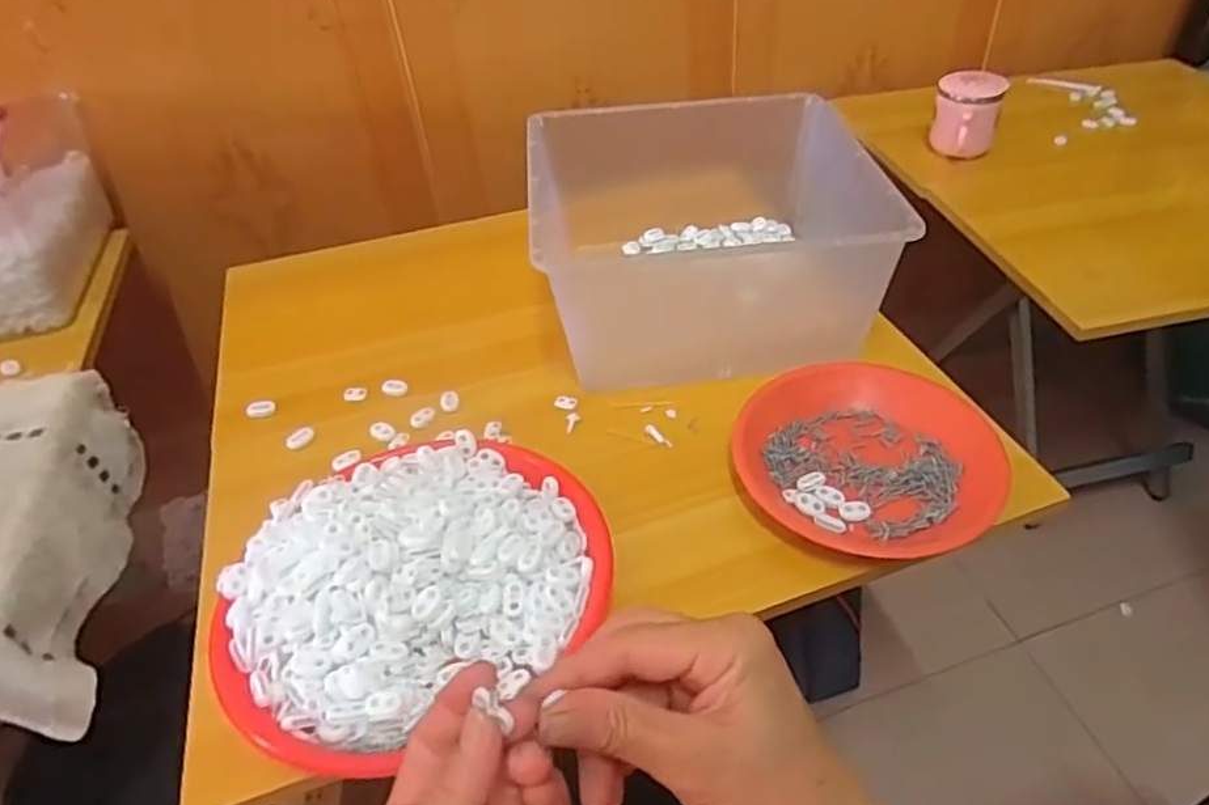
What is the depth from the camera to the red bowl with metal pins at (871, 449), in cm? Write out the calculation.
Edges: (732, 461), (1009, 461)
Physical size across the view ≈ 21.1 cm
Size in the image = 1009 - 732 = 277 px
Focal length ≈ 760 px
Depth = focal length * physical size / size in the image = 760 * 21.1 / 277 = 57.9 cm
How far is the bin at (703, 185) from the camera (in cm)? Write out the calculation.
Edges: (529, 233), (925, 233)
Physical size across the view ≈ 37.3 cm
Size in the image = 925 - 529 = 396 px
Depth = focal length * physical size / size in the image = 760 * 37.3 / 396 = 71.6 cm
